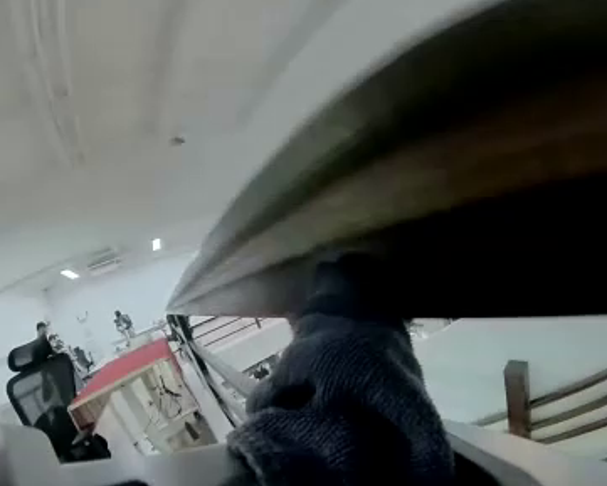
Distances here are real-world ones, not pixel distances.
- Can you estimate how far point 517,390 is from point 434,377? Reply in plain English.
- Measured in 3D, the distance from point 434,377 to point 517,390 is 76.0 centimetres.
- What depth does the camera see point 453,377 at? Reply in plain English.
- From where the picture was taken, point 453,377 is about 155.2 centimetres away.
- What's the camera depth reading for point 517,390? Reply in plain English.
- The estimated depth of point 517,390 from the camera is 102.5 centimetres.
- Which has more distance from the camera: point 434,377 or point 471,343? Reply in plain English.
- Comparing point 434,377 and point 471,343, the more distant object is point 434,377.
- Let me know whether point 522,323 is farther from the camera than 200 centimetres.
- no
